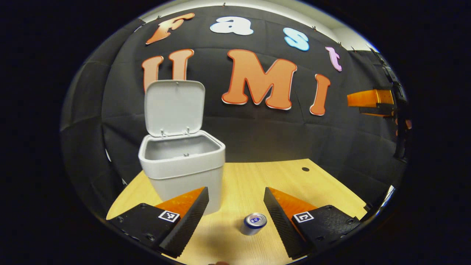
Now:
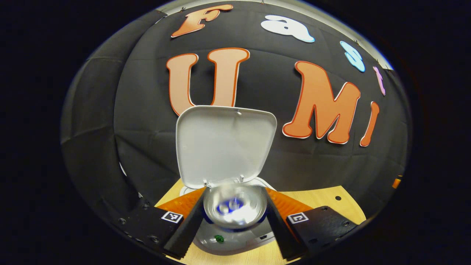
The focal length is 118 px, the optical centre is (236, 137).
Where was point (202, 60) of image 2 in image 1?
[165, 60]
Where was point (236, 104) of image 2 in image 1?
hidden
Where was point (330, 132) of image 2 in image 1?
[267, 98]
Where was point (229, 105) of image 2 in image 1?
hidden
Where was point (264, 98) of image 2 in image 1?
[205, 79]
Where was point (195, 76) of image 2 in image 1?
[161, 71]
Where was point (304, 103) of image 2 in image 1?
[236, 78]
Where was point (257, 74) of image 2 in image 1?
[200, 64]
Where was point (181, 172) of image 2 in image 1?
[147, 122]
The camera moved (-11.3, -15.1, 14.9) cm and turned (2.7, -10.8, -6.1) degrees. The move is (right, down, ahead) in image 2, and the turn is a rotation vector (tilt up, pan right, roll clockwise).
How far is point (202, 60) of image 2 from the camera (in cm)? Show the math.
Same point in image 1: (165, 60)
Lens distortion: too large to triangulate
Depth by eye ≈ 33.9 cm
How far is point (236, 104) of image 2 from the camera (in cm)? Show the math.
Same point in image 1: hidden, so can't triangulate
Depth by eye ≈ 38.2 cm
